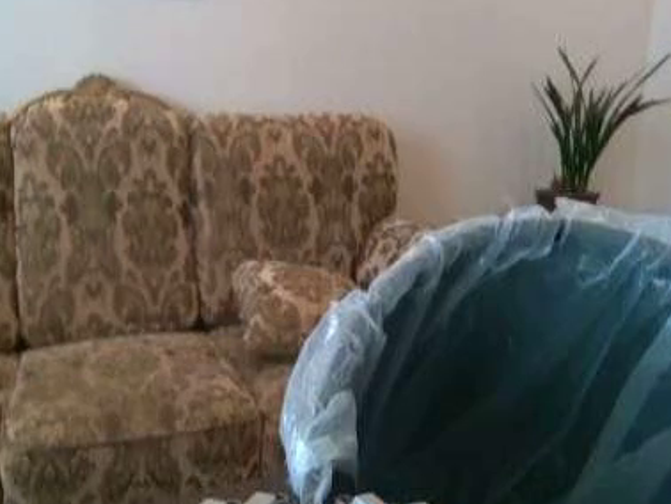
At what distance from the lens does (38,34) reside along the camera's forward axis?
1849mm

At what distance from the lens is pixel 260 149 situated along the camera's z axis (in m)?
1.91

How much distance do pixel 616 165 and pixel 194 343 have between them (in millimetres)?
2374

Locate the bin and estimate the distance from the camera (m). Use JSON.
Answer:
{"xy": [590, 433], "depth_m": 0.291}

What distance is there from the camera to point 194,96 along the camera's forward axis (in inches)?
82.27

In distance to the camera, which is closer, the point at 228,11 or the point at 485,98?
the point at 228,11

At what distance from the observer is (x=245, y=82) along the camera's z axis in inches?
85.43

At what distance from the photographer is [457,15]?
2.55 m

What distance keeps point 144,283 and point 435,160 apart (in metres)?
1.36

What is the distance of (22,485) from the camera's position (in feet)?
3.55

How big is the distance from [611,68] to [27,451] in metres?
2.87

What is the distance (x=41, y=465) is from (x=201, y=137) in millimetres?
987

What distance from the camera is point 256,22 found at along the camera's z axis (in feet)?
7.11

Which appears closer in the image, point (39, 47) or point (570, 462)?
point (570, 462)

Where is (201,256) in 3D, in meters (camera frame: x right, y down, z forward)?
(-0.441, 0.010, 1.828)

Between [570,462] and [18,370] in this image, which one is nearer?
[570,462]

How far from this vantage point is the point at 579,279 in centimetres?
28.0

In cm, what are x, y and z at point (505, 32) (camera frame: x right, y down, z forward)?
(72.7, -71.9, 266.5)
